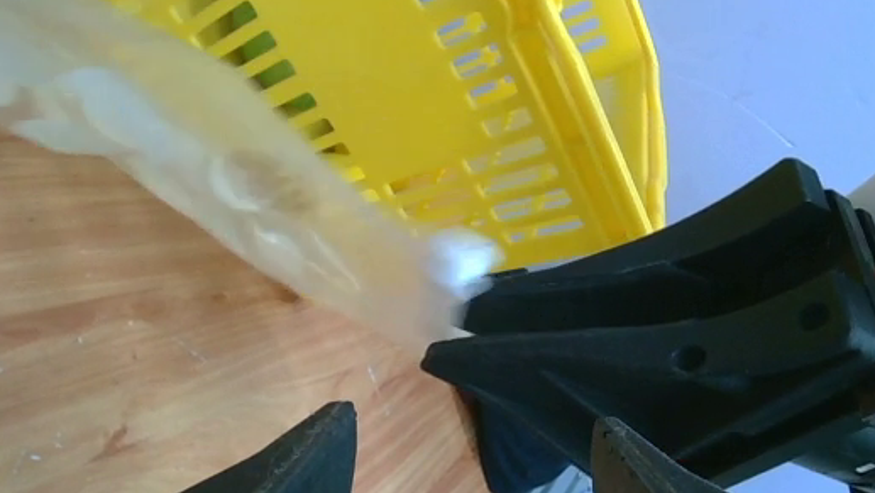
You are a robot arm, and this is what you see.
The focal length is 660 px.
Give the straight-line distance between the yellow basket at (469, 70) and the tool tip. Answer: 8.2 inches
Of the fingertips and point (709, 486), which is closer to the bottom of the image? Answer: point (709, 486)
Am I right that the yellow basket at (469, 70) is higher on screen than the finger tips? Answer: yes
